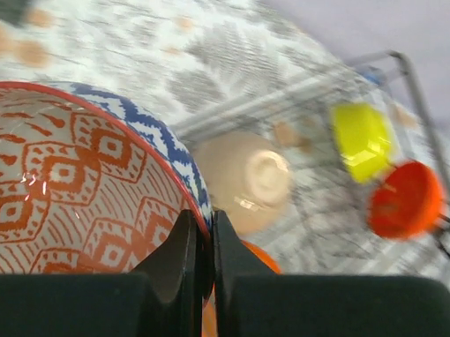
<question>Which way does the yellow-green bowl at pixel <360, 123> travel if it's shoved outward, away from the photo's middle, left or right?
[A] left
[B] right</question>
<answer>[B] right</answer>
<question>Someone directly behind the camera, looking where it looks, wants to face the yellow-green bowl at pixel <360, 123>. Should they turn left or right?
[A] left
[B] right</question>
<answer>[B] right</answer>
